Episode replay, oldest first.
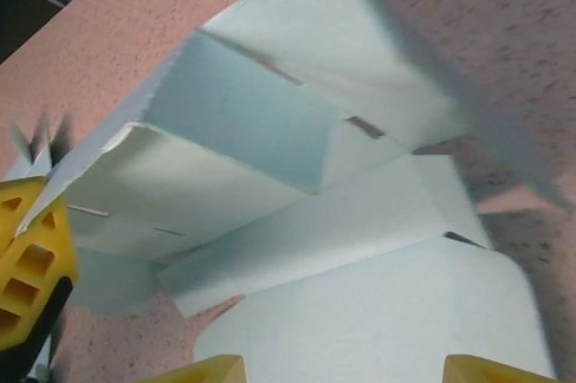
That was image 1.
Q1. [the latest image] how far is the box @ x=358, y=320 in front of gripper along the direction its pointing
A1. 0.118 metres

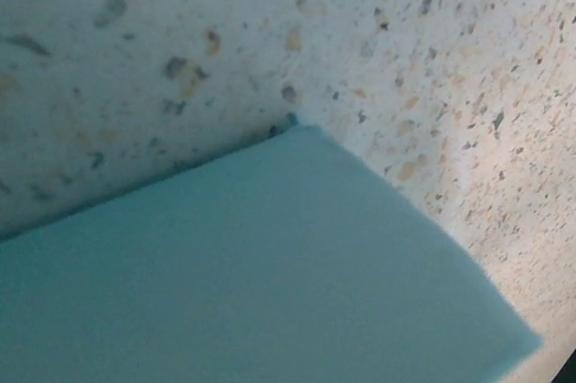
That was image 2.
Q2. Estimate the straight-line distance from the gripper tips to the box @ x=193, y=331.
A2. 0.059 metres

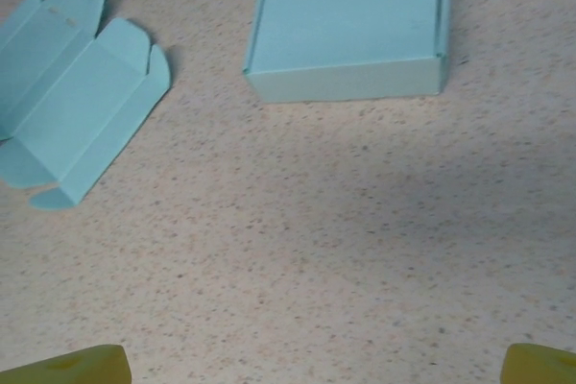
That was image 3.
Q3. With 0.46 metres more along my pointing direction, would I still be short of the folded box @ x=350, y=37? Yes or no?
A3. no

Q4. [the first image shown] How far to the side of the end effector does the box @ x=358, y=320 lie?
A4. 0.010 metres to the right

